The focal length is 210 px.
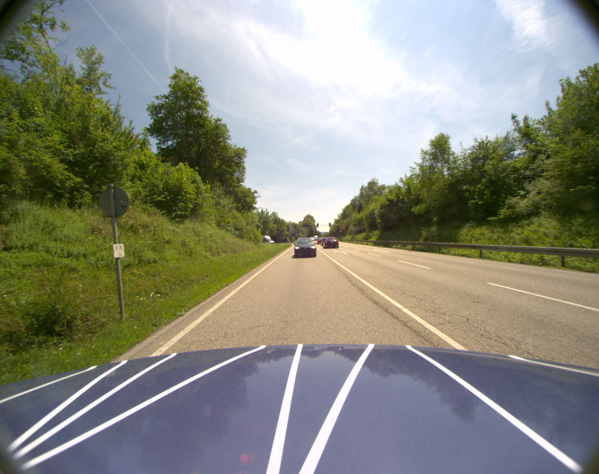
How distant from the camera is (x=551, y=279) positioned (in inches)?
276

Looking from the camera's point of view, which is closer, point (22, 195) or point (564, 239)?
point (22, 195)

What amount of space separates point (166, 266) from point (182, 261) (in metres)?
0.97

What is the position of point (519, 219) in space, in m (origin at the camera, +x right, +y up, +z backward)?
(14.72, 1.36, -14.13)

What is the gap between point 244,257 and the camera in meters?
15.7

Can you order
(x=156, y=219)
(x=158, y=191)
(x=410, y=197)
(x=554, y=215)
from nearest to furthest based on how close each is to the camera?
(x=156, y=219)
(x=158, y=191)
(x=554, y=215)
(x=410, y=197)

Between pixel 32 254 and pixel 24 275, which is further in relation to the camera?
pixel 32 254

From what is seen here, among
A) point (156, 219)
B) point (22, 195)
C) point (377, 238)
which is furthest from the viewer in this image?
point (377, 238)

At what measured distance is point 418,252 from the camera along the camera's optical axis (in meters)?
17.8

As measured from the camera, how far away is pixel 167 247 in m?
8.61

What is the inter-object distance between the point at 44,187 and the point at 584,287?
51.0ft

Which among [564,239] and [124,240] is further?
[564,239]

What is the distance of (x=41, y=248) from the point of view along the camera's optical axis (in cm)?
466

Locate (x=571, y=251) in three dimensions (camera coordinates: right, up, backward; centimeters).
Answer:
(1063, -48, -826)

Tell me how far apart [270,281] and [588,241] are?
45.3 feet

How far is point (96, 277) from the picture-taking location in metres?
4.96

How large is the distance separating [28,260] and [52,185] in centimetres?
290

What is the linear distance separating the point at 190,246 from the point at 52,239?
534cm

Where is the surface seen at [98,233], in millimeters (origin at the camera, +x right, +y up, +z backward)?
(-5927, 163, -6178)

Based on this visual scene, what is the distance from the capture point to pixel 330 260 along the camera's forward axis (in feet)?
47.7

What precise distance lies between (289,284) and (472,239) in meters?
15.5

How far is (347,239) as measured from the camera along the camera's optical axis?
56025mm

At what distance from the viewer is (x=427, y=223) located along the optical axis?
2486 centimetres
